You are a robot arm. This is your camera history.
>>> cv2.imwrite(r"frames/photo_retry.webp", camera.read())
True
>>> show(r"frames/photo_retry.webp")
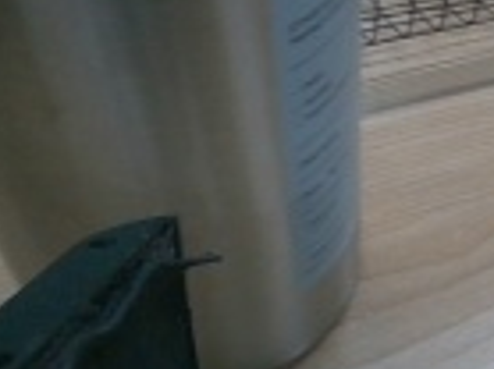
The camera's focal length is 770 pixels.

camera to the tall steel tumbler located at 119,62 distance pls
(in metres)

around 0.127 metres

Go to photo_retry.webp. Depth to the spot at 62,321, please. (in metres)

around 0.080 metres

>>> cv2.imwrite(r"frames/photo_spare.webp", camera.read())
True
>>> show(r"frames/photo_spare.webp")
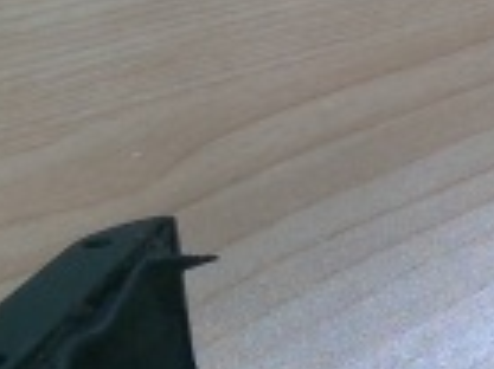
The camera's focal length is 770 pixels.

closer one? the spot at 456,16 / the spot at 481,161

the spot at 481,161

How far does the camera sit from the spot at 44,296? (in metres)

around 0.084 metres

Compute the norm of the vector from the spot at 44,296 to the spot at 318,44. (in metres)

around 0.103 metres

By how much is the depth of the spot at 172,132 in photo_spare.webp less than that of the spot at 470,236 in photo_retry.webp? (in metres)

0.064 metres

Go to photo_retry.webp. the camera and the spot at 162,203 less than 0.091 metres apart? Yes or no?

no

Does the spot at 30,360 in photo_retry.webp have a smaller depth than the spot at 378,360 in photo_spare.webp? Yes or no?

yes

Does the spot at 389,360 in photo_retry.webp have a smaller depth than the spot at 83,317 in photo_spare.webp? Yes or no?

no

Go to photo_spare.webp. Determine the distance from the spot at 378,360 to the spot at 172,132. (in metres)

around 0.061 metres

